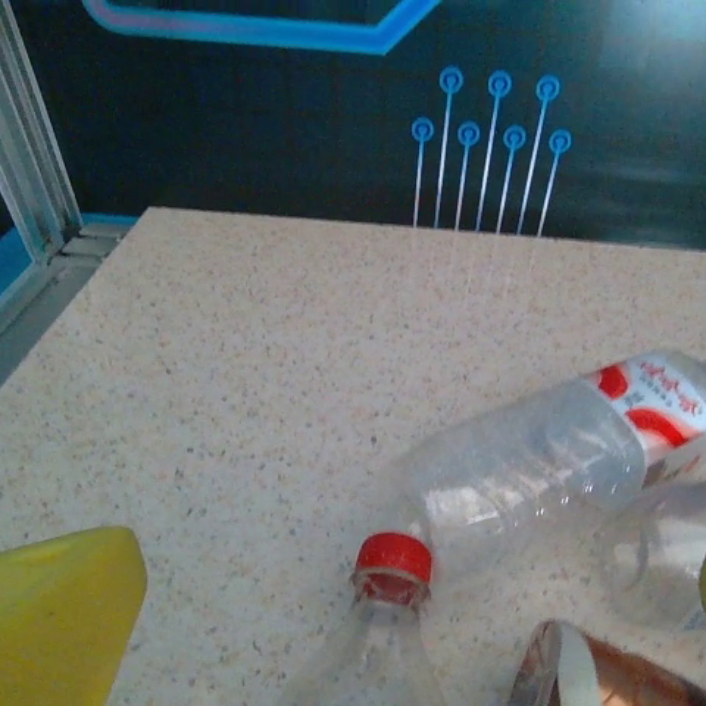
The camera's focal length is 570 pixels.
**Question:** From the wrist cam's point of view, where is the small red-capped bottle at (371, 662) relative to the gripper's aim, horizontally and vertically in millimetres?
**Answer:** Adjust 17 mm to the left and 120 mm down.

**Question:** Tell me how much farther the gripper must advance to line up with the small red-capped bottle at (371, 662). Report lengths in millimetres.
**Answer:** 64 mm in the pointing direction.

